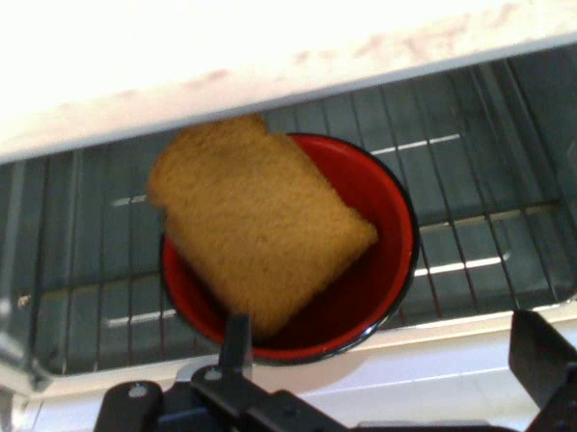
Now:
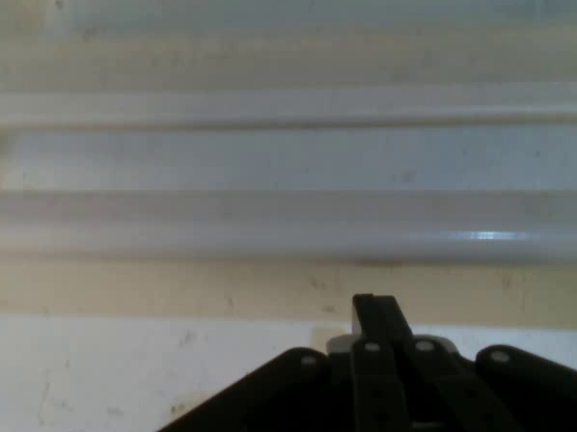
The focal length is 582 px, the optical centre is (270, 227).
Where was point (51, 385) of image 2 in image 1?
out of view
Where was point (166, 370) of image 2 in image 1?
out of view
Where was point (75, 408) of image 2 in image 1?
out of view
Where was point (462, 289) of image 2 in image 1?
out of view
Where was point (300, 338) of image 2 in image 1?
out of view
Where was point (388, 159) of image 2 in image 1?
out of view
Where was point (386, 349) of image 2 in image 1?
on the gripper
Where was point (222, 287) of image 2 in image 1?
out of view
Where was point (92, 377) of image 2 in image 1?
out of view
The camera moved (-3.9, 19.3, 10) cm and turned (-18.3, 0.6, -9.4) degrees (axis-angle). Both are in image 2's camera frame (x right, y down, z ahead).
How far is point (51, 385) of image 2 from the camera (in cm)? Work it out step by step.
Same point in image 1: out of view, so can't triangulate
Depth by eye ≈ 30.7 cm
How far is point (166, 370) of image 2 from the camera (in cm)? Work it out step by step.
Same point in image 1: out of view, so can't triangulate
Depth by eye ≈ 30.1 cm
